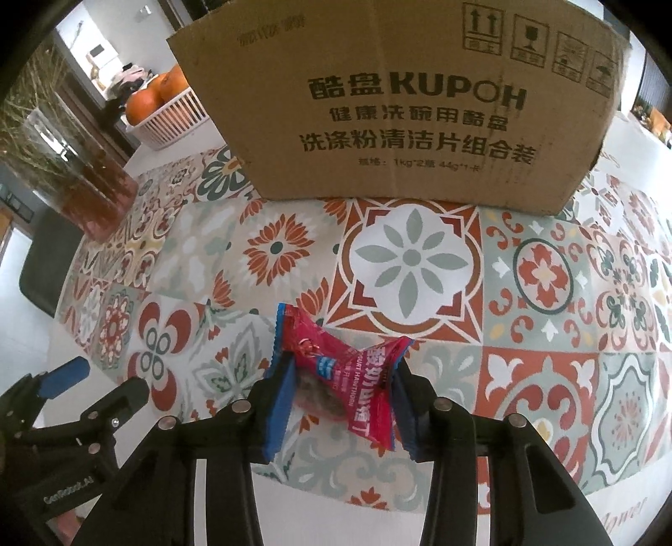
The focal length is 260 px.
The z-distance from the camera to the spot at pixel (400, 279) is 5.9 in.
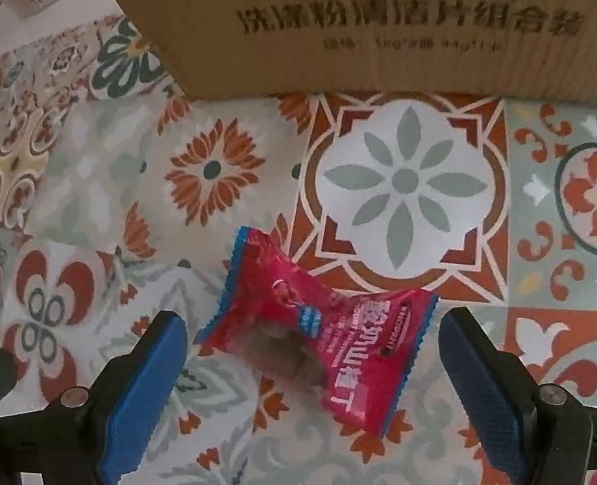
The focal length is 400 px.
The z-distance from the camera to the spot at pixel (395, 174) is 6.6 in.
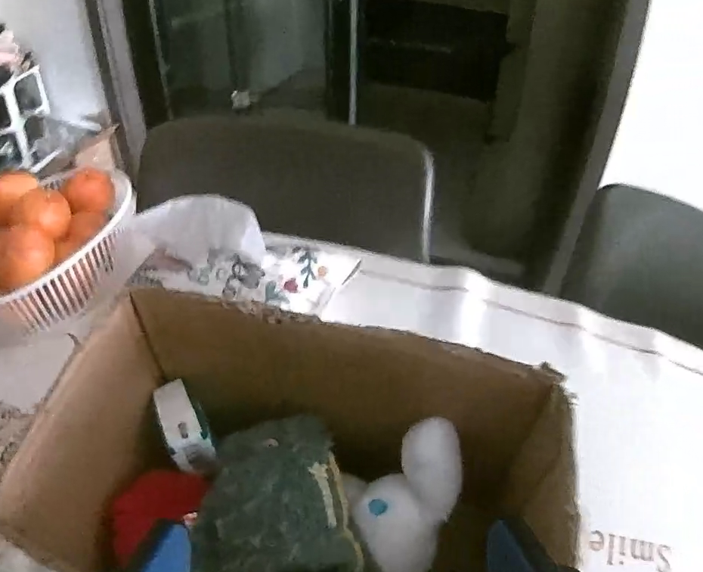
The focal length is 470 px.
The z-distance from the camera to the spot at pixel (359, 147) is 19.0 in.
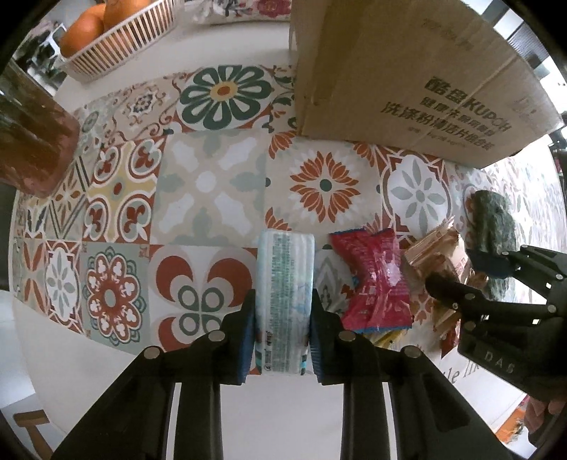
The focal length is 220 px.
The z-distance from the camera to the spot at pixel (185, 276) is 6.0 in.
